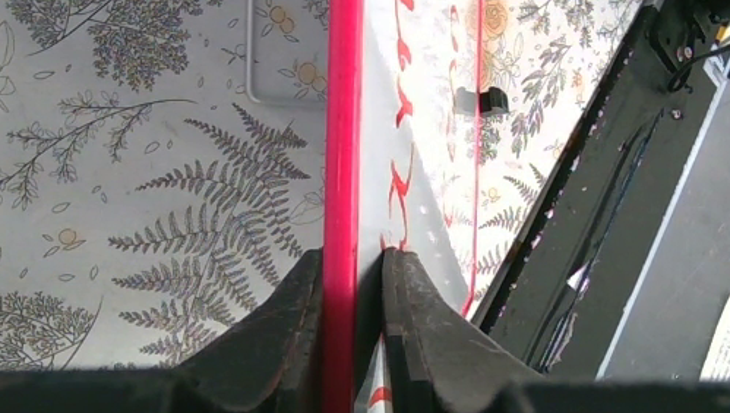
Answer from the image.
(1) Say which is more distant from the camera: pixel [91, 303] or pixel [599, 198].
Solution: As for pixel [91, 303] and pixel [599, 198], the farther away is pixel [599, 198].
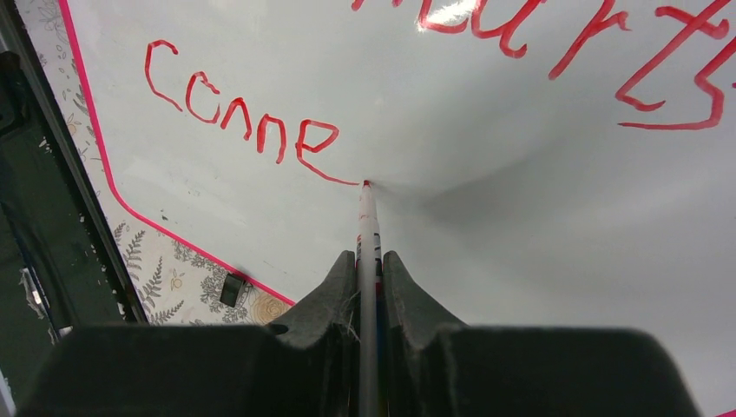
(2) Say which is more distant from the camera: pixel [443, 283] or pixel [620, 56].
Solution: As for pixel [443, 283] and pixel [620, 56], the farther away is pixel [443, 283].
